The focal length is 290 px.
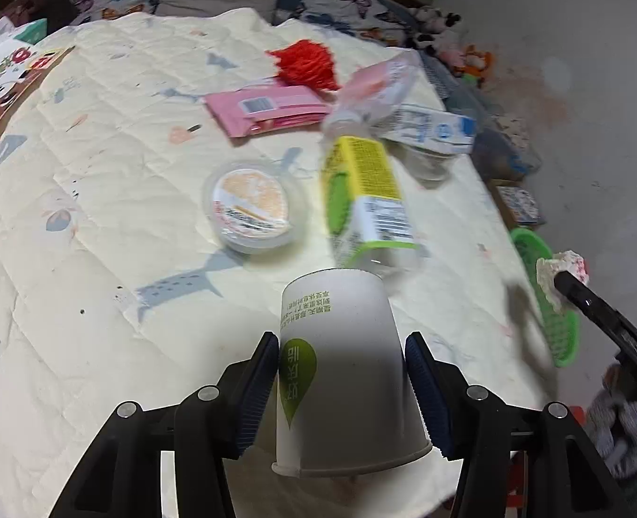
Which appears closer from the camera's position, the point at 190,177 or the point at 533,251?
the point at 190,177

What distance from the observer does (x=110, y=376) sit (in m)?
0.12

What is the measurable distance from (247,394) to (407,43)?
1770mm

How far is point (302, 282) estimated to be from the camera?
124 millimetres

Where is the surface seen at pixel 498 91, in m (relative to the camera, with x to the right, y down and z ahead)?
(0.842, -0.816, 1.020)

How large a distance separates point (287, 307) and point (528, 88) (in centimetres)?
142.6

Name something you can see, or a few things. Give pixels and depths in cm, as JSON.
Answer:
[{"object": "white paper cup", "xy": [345, 383], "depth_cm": 9.1}]

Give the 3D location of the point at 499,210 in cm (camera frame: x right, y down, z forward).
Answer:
(61.3, -17.1, 84.2)

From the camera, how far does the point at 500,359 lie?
0.758ft

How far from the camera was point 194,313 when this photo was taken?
161 mm

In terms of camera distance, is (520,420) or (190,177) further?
(190,177)

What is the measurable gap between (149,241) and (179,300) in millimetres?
47

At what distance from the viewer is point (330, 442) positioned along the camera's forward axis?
0.08 m

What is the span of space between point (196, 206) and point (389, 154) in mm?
215

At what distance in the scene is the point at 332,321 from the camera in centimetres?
10.6

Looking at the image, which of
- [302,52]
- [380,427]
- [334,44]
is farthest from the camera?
[334,44]

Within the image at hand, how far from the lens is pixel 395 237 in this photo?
0.17 meters

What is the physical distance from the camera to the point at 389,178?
196 mm
